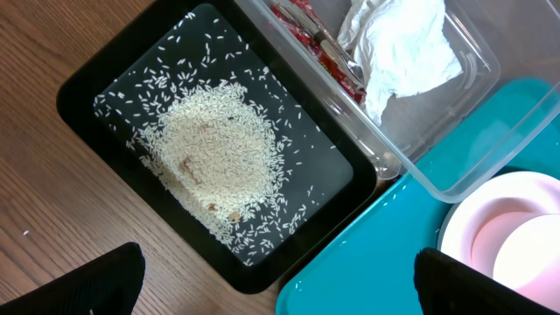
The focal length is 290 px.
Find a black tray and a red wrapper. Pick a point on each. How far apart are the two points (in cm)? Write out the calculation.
Black tray: pixel (114, 60), depth ~ 27.1 cm
Red wrapper: pixel (356, 92), depth ~ 27.4 cm
Gap across the image ~ 23.5 cm
Depth gap = 27.4 - 27.1 = 0.3 cm
Total distance = sqrt(gap across the image**2 + depth gap**2) = sqrt(23.5**2 + 0.3**2) = 23.5 cm
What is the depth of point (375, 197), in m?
0.328
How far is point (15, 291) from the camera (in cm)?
30.7
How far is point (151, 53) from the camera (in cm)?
29.0
